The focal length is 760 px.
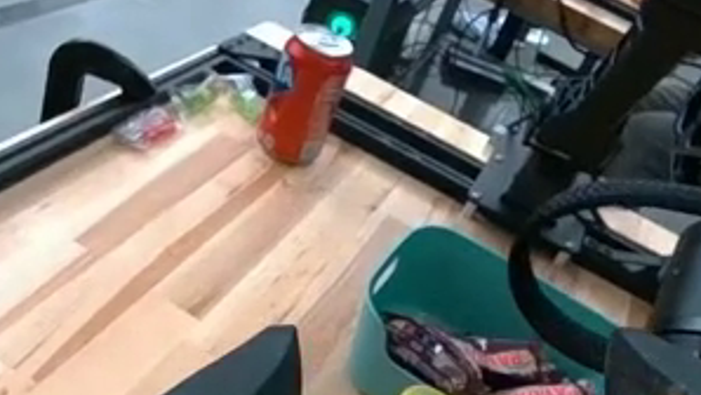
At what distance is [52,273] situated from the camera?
1.770ft

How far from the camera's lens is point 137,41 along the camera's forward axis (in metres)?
2.738

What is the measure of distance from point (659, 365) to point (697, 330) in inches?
6.27

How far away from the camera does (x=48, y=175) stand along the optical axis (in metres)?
0.622

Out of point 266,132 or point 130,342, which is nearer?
point 130,342

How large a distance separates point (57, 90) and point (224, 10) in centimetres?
255.4

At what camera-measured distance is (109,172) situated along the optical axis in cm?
65.1

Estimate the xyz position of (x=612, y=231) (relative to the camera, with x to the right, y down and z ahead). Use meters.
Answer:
(0.285, 0.037, 0.813)

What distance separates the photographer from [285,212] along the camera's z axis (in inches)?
27.06

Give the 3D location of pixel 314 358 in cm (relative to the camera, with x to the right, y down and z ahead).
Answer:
(-2.6, 11.8, 55.5)

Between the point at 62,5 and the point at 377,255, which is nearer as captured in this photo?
the point at 377,255

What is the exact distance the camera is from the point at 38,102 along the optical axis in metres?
2.244

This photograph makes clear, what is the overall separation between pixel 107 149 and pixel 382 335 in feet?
1.061

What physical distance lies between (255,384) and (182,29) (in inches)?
117.88

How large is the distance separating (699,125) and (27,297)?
1.410ft

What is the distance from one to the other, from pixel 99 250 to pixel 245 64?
0.349m

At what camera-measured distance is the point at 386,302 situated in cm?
58.9

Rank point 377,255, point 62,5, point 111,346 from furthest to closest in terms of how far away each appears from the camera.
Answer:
point 62,5 → point 377,255 → point 111,346

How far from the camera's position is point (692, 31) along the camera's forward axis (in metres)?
0.501

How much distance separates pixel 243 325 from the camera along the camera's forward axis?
0.558m

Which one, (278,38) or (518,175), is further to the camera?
(278,38)

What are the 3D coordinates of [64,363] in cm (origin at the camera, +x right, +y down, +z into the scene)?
(-17.8, 10.4, 48.1)

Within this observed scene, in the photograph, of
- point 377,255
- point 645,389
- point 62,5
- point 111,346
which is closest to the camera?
point 645,389
